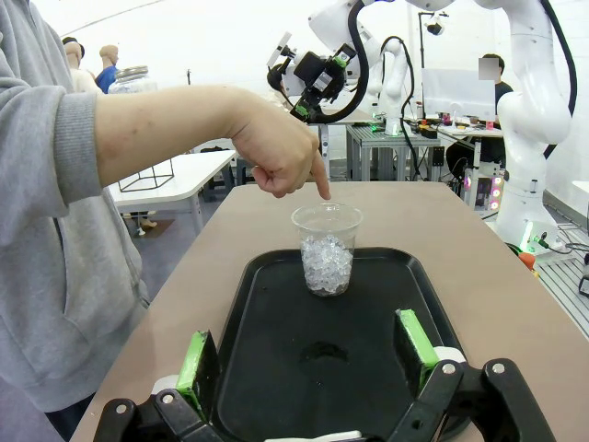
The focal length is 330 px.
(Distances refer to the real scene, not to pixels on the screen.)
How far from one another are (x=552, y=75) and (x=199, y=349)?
0.829 metres

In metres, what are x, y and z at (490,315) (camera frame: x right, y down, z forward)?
(0.258, 0.117, 0.377)

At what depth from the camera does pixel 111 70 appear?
2.172 m

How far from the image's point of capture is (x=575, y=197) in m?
2.421

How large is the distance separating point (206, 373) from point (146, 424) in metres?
0.035

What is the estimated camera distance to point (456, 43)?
334.0 cm

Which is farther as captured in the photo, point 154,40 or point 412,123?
point 154,40

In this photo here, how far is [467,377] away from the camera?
9.5 cm

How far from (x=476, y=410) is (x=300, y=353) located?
0.913ft

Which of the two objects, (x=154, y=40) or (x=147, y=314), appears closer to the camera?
(x=147, y=314)

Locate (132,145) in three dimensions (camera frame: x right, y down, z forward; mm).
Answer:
(-134, -67, 249)

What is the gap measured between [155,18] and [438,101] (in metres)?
3.368

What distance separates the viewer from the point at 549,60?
514mm

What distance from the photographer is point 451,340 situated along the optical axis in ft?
1.091

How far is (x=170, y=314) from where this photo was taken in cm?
42.3

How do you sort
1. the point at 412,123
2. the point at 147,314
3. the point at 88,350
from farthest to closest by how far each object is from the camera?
the point at 412,123 > the point at 147,314 > the point at 88,350

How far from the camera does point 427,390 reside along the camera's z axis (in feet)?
0.288

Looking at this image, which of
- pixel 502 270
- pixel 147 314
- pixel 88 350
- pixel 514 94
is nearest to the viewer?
pixel 88 350

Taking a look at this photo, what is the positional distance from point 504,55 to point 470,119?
204.9 cm

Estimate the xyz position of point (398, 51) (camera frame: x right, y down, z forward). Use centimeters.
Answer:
(74.5, -125.9, 208.9)

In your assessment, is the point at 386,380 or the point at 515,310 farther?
the point at 515,310

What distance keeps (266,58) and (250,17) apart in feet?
1.727

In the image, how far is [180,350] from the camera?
1.183 feet
